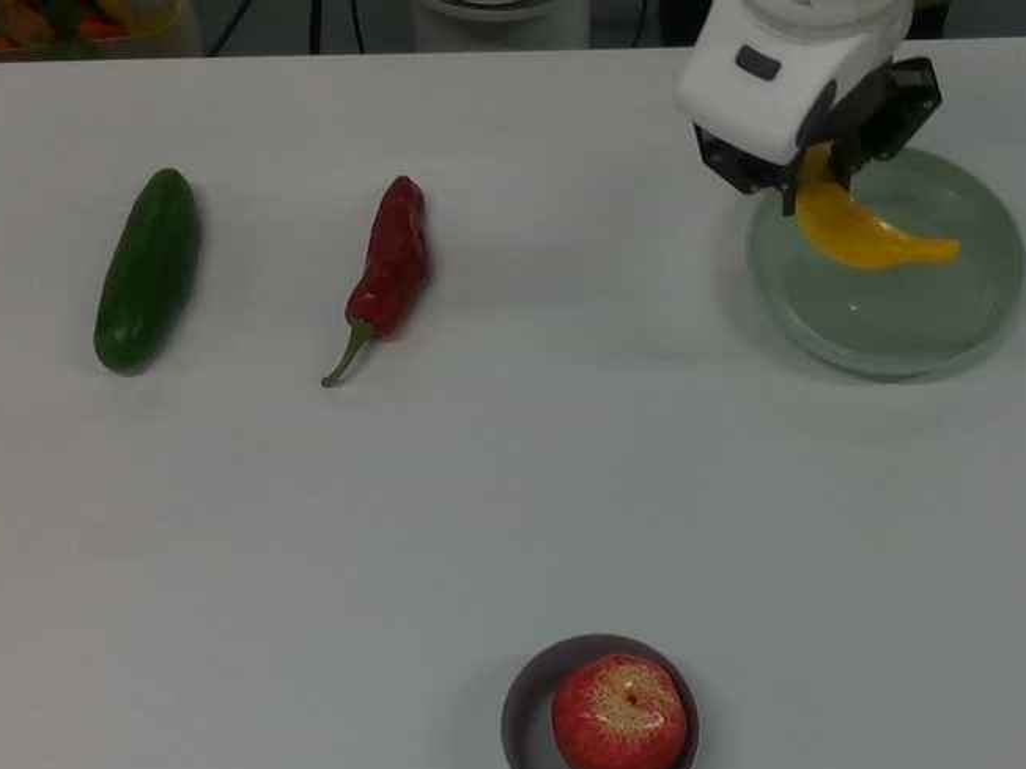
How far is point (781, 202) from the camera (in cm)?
84.8
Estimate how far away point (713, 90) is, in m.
0.652
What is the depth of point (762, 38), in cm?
64.5
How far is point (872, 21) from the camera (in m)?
0.634
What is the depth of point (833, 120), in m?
0.717
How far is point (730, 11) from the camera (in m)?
0.650
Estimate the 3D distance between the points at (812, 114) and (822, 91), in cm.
1.1
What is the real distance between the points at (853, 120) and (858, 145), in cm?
6.2
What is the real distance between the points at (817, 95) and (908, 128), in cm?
16.4
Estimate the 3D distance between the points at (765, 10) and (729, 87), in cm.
3.7
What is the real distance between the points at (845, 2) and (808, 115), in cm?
5.2
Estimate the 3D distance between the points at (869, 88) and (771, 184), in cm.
12.1
